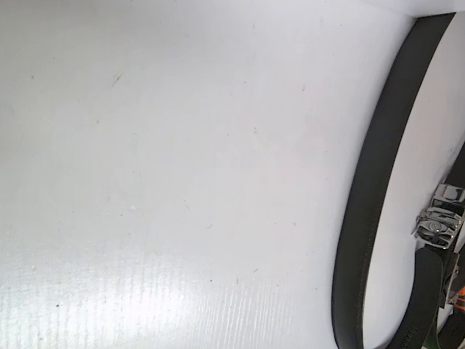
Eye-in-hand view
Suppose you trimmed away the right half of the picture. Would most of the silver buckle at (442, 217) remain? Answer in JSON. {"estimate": "no"}
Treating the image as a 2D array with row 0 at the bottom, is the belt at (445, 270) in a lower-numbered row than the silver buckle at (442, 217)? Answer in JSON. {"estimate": "yes"}
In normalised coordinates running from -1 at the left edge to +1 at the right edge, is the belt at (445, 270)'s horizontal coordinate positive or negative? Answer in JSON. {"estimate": "positive"}
